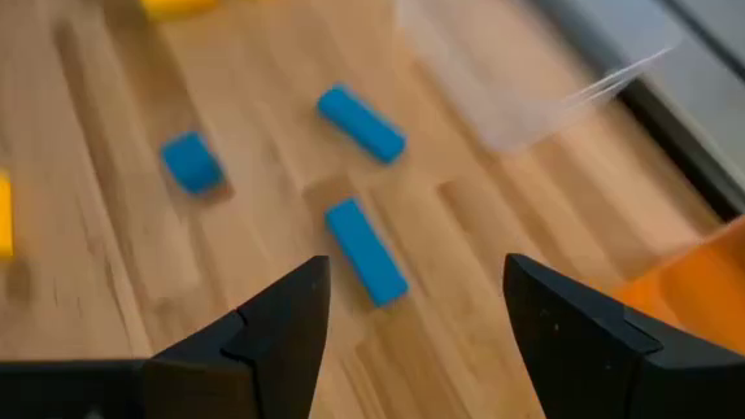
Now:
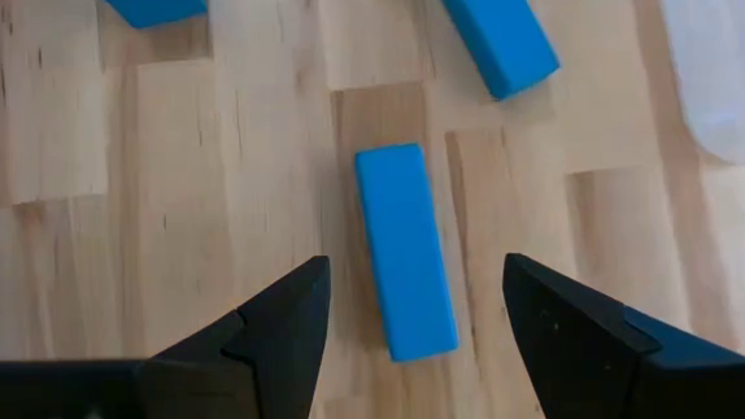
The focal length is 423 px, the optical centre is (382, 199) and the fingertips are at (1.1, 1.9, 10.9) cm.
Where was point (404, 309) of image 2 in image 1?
[374, 275]
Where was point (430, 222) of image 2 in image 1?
[374, 234]
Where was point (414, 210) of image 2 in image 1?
[362, 228]
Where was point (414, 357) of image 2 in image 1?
[389, 299]
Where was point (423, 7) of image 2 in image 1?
[334, 137]
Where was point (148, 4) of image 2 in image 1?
[197, 176]
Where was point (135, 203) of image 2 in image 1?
[218, 283]
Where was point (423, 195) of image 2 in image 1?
[364, 219]
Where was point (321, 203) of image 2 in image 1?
[314, 247]
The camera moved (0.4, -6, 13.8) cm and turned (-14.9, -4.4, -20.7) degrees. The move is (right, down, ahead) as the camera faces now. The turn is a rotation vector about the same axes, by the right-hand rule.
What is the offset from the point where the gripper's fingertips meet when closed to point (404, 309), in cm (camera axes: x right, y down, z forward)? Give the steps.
Same point in image 1: (374, 275)
Lens distortion: small
Without the rotation = (374, 275) rotated by (14.9, 4.4, 20.7) degrees = (399, 165)
Shift in y = 165 − 309 = -144 px
Pixels from centre = 165 − 199 = -34 px
Depth = (focal length × move down − pixels from centre × move ahead) / shift = (423 × (-6) − (-34) × 13.8) / (-144) = (-2538 − (-469.2)) / (-144) = -2068.8 / (-144) = 14.4 cm
Right of the camera = (x − centre x) × depth / focal length = (404 − 382) × 14.4 / 423 = 0.7 cm
Down from the camera = (y − centre y) × depth / focal length = (309 − 199) × 14.4 / 423 = 3.7 cm
From the fingertips = (right, down, depth) − fingertips = (0.7, 3.7, 14.4) − (1.1, 1.9, 10.9) = (-0.4, 1.8, 3.5) cm
Between the fingers? no
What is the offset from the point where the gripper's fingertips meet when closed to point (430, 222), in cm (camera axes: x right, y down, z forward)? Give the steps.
Same point in image 1: (374, 234)
Lens distortion: small
Without the rotation = (374, 234) rotated by (14.9, 4.4, 20.7) degrees = (414, 126)
Shift in y = 126 − 222 = -96 px
Pixels from centre = 126 − 199 = -73 px
Depth = (focal length × move down − pixels from centre × move ahead) / shift = (423 × (-6) − (-73) × 13.8) / (-96) = (-2538 − (-1007.4)) / (-96) = -1530.6 / (-96) = 15.9 cm
Right of the camera = (x − centre x) × depth / focal length = (430 − 382) × 15.9 / 423 = 1.8 cm
Down from the camera = (y − centre y) × depth / focal length = (222 − 199) × 15.9 / 423 = 0.9 cm
From the fingertips = (right, down, depth) − fingertips = (1.8, 0.9, 15.9) − (1.1, 1.9, 10.9) = (0.7, -1.0, 5.0) cm
Between the fingers? no
